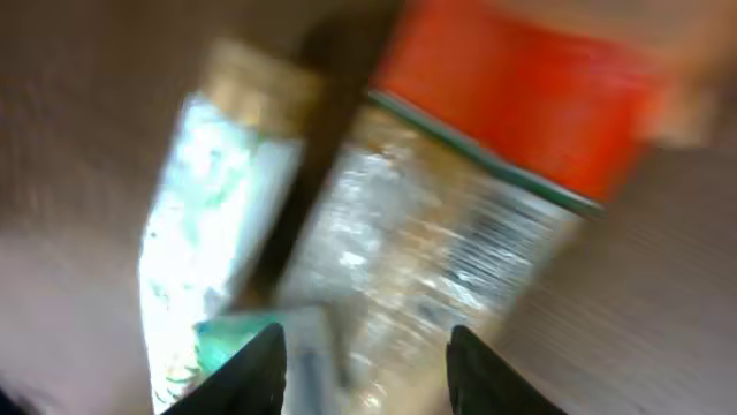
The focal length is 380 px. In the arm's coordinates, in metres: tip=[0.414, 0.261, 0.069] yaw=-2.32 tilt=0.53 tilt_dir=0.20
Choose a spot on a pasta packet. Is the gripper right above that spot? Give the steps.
Pasta packet: at (461, 232)
Going straight down, the gripper lands at: (418, 288)
Offset right in the image: about 0.014 m
Offset up in the image: about 0.021 m
Image right, in the arm's axes = (cos(yaw), sin(yaw)) = (cos(-2.32), sin(-2.32)) = (-0.681, -0.732)
Image up, in the arm's axes = (-sin(yaw), cos(yaw)) = (0.732, -0.681)
Move = offset right * image right + offset up * image up = 0.014 * (-0.681, -0.732) + 0.021 * (0.732, -0.681) = (0.006, -0.025) m
Target = tip + move = (0.414, 0.261) + (0.006, -0.025) = (0.420, 0.236) m
Distance to move = sqrt(0.006^2 + (-0.025)^2) = 0.026 m
Lined up (within 0.02 m)? 0.026 >= 0.02, so no
